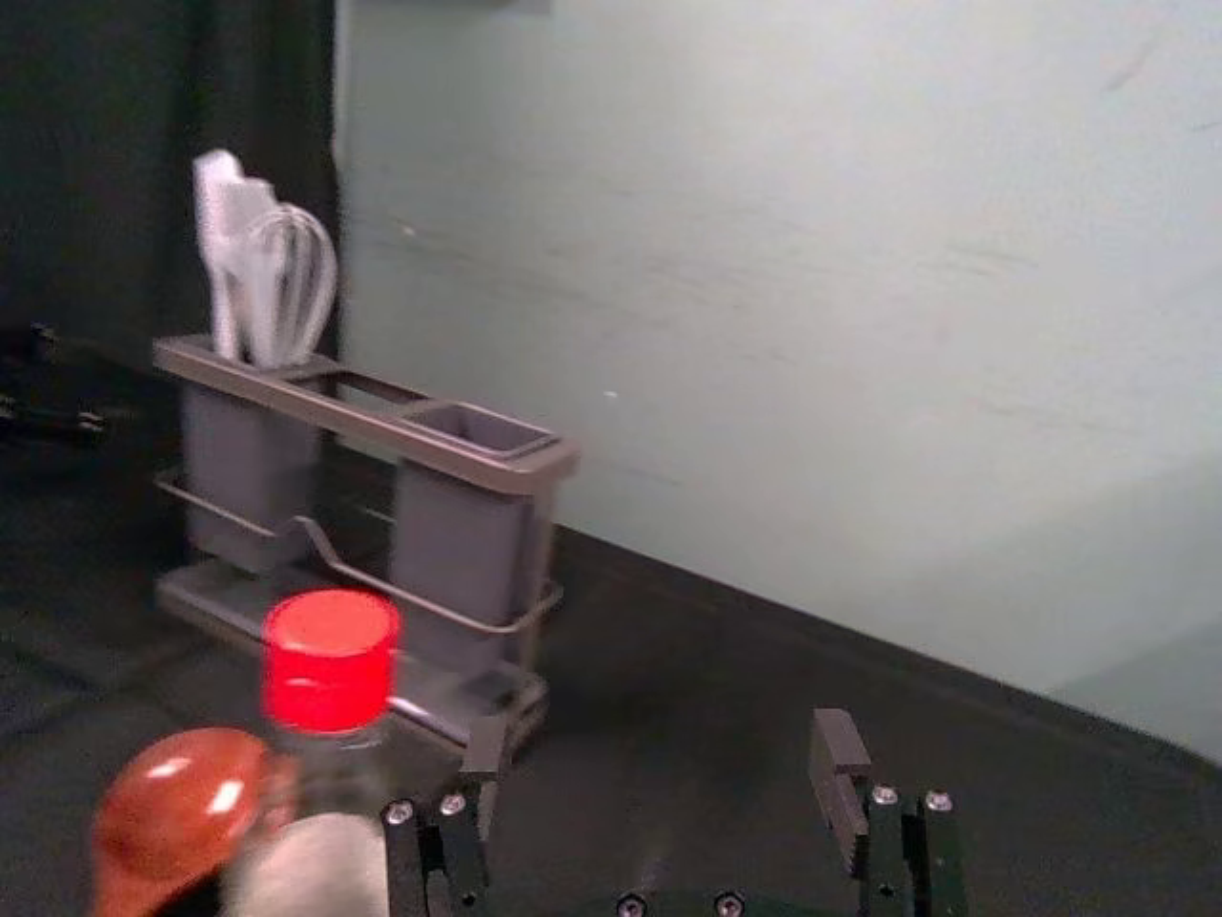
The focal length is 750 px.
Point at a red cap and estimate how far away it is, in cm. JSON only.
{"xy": [329, 677], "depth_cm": 17.3}
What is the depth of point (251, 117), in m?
0.90
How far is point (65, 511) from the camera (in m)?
0.53
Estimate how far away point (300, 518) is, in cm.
43.0
